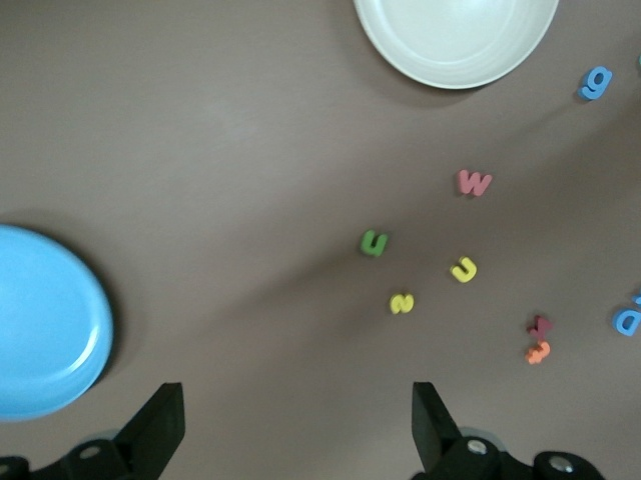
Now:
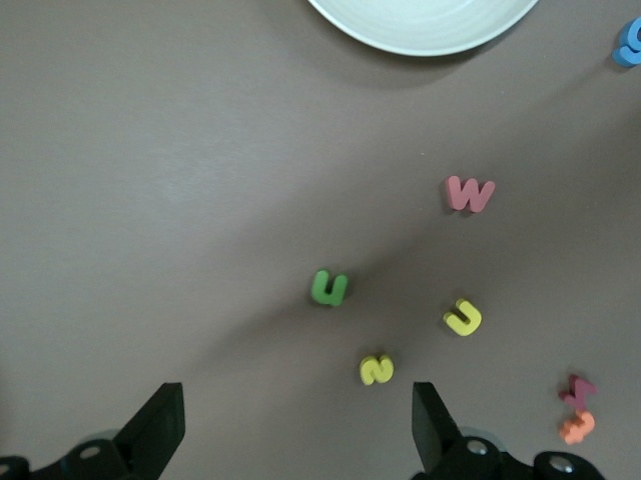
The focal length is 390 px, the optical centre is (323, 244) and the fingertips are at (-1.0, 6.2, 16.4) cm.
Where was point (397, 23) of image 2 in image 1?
[430, 63]
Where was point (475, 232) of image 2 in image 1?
[476, 210]
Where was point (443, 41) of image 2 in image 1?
[461, 78]
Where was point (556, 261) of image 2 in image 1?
[531, 233]
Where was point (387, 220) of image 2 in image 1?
[415, 198]
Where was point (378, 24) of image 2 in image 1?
[418, 63]
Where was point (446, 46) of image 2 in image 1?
[463, 83]
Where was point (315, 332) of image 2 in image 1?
[361, 274]
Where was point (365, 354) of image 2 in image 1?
[394, 291]
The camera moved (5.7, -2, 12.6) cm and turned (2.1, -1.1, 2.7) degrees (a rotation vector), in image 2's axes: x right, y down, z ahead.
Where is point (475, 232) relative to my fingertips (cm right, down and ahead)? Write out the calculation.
Match in image 1: (476, 210)
Lens distortion: small
Corrected for the turn = (476, 210) rotated by (-2.1, 1.1, -2.7) degrees = (483, 217)
Shift in y = 217 − 232 = -15 px
Pixels from centre = 217 − 244 = -27 px
Depth = (focal length × move down − pixels from centre × move ahead) ÷ shift = (390 × (-2) − (-27) × 12.6) ÷ (-15) = (-780 − (-340.2)) ÷ (-15) = -439.8 ÷ (-15) = 29.3 cm
Right of the camera = (x − centre x) × depth ÷ focal length = (475 − 323) × 29.3 ÷ 390 = 11.4 cm
Down from the camera = (y − centre y) × depth ÷ focal length = (232 − 244) × 29.3 ÷ 390 = -0.9 cm
From the fingertips = (right, down, depth) − fingertips = (11.4, -0.9, 29.3) − (-1.0, 6.2, 16.4) = (12.4, -7.1, 12.9) cm
Between the fingers? no
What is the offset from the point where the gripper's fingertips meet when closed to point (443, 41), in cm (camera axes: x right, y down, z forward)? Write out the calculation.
Match in image 1: (461, 78)
Lens distortion: small
Corrected for the turn = (461, 78) rotated by (-2.1, 1.1, -2.7) degrees = (460, 87)
Shift in y = 87 − 41 = 46 px
Pixels from centre = 87 − 244 = -157 px
Depth = (focal length × move down − pixels from centre × move ahead) ÷ shift = (390 × (-2) − (-157) × 12.6) ÷ 46 = (-780 − (-1978.2)) ÷ 46 = 1198.2 ÷ 46 = 26.0 cm
Right of the camera ≈ 8.1 cm
Down from the camera ≈ -13.7 cm
From the fingertips = (right, down, depth) − fingertips = (8.1, -13.7, 26.0) − (-1.0, 6.2, 16.4) = (9.1, -19.9, 9.6) cm
Between the fingers? no
